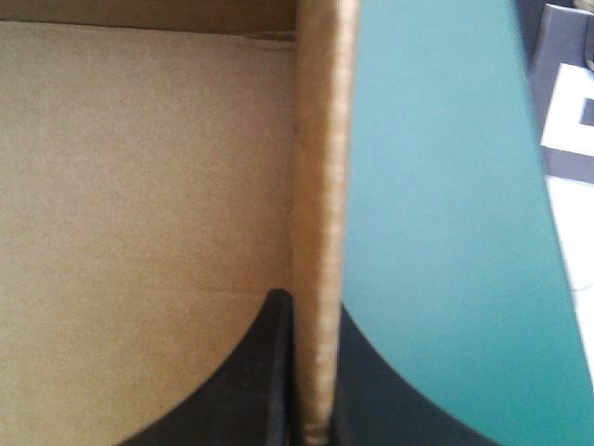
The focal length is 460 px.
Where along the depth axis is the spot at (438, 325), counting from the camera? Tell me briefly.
Approximately 21.6 cm.
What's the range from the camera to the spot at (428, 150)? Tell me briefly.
About 21.9 cm.
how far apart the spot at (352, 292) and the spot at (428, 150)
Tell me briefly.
It's about 7.6 cm.
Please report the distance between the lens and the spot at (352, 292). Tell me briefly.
About 21.1 cm.
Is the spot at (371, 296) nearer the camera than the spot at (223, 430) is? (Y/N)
N.
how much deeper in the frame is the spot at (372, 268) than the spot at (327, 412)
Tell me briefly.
The spot at (372, 268) sits 14.3 cm further back.
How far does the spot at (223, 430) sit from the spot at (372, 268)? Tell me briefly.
They're about 15.7 cm apart.
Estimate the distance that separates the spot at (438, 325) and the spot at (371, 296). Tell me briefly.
Around 3.5 cm, point to point.
